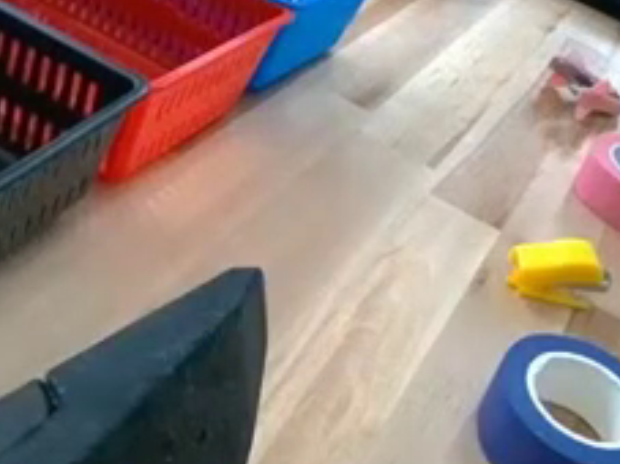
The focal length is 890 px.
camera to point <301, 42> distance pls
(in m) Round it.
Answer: It's about 0.46 m away.
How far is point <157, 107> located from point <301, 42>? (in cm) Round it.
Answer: Roughly 14 cm in a straight line.
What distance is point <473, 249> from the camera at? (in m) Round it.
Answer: Estimated at 0.40 m.
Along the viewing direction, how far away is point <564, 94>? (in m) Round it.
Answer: 0.56 m from the camera.
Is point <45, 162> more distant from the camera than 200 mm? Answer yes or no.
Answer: yes
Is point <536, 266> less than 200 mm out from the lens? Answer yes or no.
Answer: no
